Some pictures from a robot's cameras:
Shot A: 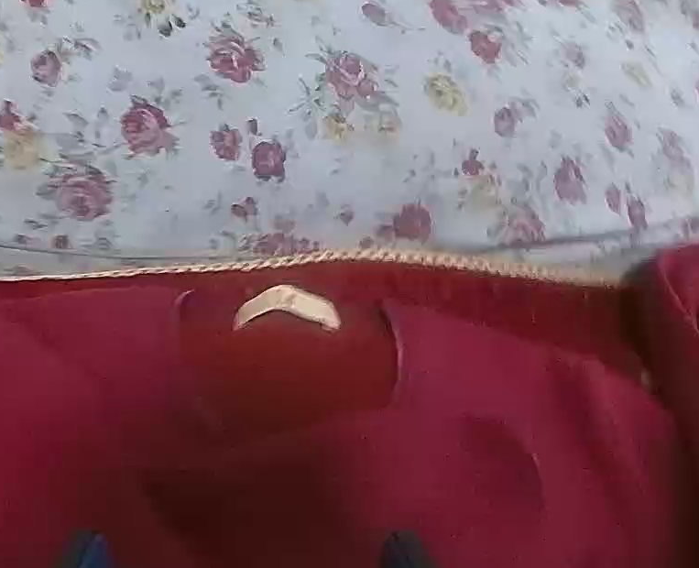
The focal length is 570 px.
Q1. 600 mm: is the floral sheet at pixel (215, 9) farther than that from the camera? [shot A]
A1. No.

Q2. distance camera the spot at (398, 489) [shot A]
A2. 193 mm.

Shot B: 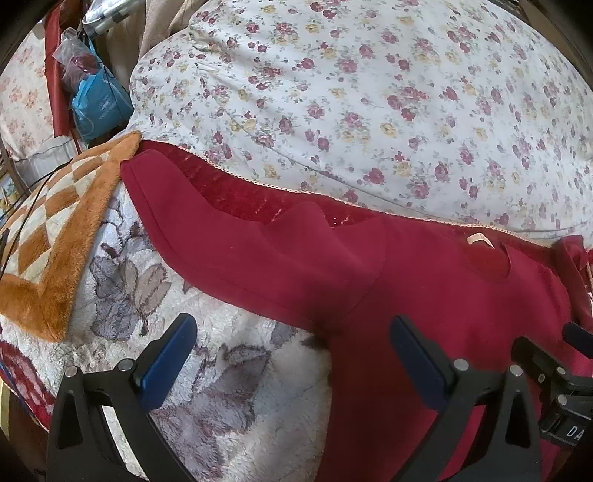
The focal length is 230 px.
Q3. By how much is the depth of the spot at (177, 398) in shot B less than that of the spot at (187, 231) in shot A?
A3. 162 mm.

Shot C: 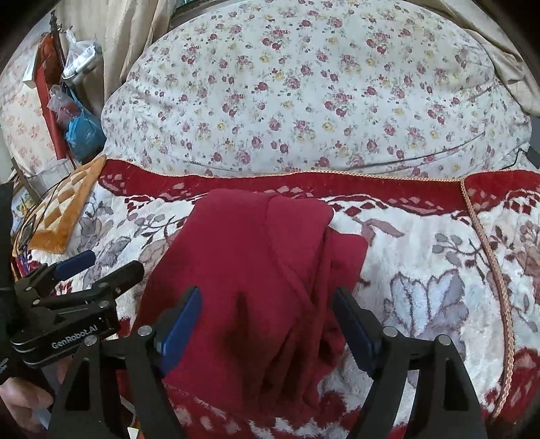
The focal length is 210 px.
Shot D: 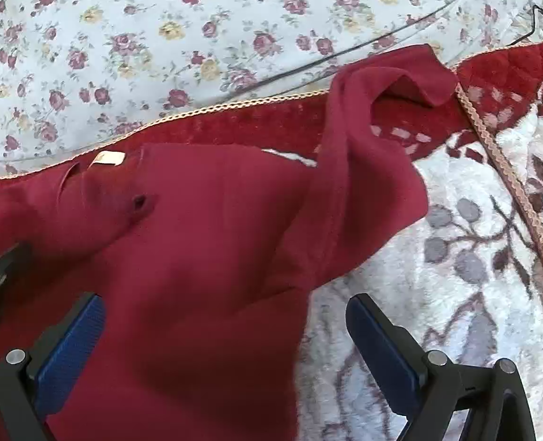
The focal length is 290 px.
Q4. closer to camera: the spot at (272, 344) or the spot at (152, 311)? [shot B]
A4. The spot at (272, 344).

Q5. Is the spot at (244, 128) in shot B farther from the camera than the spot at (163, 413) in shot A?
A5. Yes.

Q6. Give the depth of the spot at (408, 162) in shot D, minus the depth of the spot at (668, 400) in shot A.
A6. -75 mm.

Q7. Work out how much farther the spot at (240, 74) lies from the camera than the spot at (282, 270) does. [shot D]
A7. 142 mm.

